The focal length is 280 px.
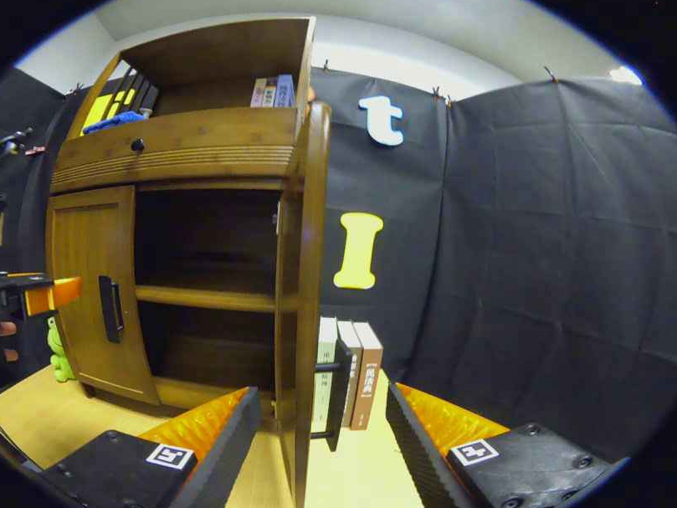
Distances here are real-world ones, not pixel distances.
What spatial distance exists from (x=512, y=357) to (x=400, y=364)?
54.4 cm

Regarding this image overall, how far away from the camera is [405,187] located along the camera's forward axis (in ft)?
3.35

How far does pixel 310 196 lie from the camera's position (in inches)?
5.28

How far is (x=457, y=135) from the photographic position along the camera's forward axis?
1.02 metres

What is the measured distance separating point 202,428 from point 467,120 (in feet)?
4.38

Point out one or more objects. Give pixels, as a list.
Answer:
- yellow wooden floor [359, 490]

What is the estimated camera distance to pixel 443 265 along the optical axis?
41.02 inches

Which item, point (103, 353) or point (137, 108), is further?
point (137, 108)

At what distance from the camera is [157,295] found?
399mm

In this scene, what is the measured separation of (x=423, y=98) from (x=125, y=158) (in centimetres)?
121.2

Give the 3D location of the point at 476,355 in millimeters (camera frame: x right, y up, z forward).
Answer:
(523, -414, 836)

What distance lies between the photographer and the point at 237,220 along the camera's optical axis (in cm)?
74.9

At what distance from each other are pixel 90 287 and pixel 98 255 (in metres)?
0.08

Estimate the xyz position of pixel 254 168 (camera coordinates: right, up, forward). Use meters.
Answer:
(-0.126, 0.151, 0.379)

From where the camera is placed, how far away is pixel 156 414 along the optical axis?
1.413ft

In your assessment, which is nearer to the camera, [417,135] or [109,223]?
[109,223]

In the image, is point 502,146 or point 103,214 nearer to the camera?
point 103,214

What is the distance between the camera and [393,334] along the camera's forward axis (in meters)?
1.08
